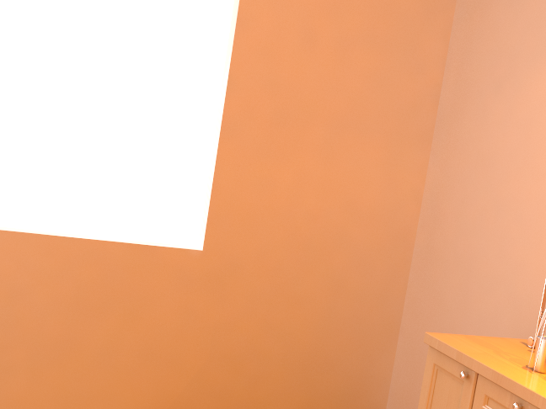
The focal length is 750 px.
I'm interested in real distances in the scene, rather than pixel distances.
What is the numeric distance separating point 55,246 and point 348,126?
1.53 meters

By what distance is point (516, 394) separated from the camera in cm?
216

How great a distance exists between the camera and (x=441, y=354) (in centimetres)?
257

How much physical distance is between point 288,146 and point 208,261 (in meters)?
0.68

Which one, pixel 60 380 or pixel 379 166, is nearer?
pixel 60 380

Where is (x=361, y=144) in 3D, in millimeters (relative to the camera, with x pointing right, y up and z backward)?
(449, 305, -3793)

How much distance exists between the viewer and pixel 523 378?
2.22m

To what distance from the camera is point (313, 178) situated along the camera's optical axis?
3.73 m

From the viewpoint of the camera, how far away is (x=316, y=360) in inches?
152

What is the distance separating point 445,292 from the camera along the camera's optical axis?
3.65 meters

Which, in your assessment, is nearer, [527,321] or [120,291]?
[527,321]

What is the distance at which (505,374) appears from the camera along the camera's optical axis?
2237 millimetres

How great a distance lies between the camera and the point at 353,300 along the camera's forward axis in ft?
12.8

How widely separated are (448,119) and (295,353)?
143cm

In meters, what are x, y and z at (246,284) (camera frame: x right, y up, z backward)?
(-0.13, -0.40, -3.68)

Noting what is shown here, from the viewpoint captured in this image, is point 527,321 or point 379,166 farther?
point 379,166

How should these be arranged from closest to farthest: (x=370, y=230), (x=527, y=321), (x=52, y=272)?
(x=527, y=321) < (x=52, y=272) < (x=370, y=230)

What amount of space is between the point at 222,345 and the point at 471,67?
1.83m

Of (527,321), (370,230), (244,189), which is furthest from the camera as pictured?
(370,230)

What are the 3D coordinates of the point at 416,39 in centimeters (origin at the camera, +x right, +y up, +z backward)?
(73, 84, -382)

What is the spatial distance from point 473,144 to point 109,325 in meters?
1.92

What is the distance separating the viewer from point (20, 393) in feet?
11.1

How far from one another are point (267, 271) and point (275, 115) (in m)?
0.77
